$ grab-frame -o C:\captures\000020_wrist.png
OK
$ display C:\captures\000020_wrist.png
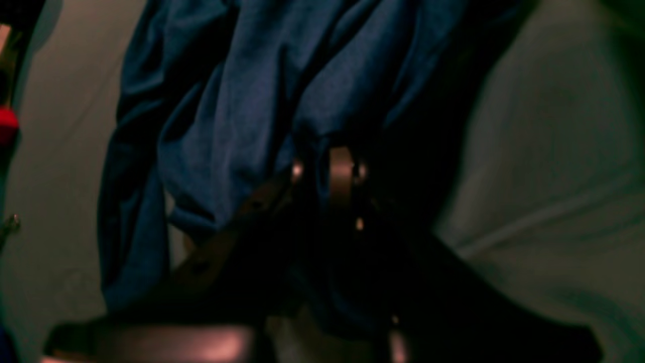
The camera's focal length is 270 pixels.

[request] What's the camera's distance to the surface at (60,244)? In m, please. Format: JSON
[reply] {"value_m": 0.234}
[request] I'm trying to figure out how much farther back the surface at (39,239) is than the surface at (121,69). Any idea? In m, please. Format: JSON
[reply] {"value_m": 0.034}
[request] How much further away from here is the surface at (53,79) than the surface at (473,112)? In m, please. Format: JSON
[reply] {"value_m": 0.095}
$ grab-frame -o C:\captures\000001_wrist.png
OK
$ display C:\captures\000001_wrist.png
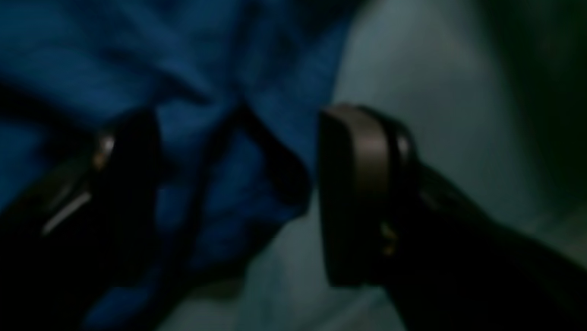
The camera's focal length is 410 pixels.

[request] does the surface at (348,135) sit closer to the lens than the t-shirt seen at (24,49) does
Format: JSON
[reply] {"value": true}
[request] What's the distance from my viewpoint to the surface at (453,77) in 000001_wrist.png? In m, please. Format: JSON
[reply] {"value_m": 0.202}
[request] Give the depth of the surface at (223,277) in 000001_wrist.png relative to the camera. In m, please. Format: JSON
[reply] {"value_m": 0.163}
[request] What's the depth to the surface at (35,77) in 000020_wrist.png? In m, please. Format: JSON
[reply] {"value_m": 0.244}
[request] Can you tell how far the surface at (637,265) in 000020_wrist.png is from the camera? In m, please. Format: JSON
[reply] {"value_m": 0.125}
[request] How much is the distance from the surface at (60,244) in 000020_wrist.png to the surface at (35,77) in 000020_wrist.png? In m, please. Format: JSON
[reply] {"value_m": 0.155}
